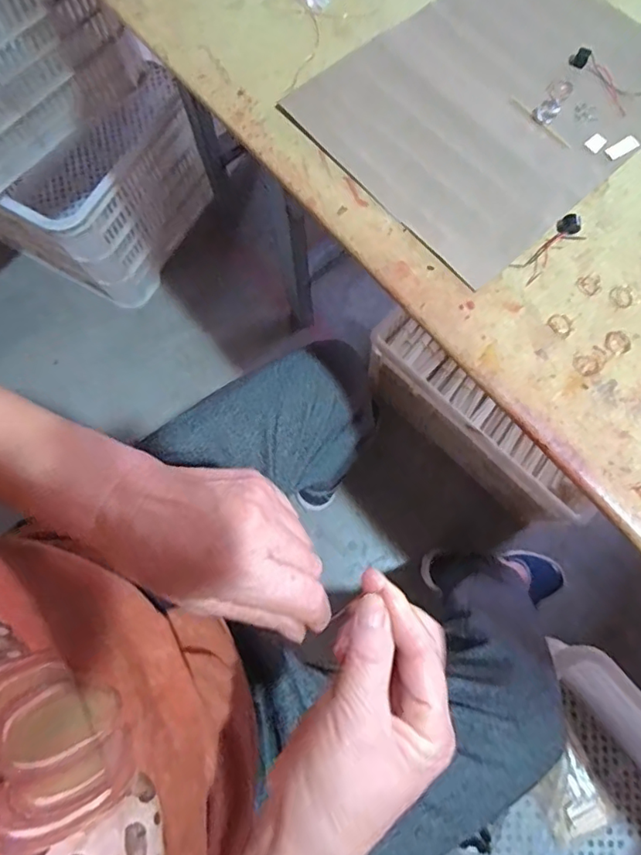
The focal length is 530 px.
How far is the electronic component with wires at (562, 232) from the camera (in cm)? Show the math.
Endpoints: (515, 269), (579, 215)
Real span ≈ 5.7 cm
Apparent span = √((579 - 515)² + (269 - 215)²) = 84 px
Depth = focal length × real span / apparent span = 530 × 5.7 / 84 = 36.0 cm
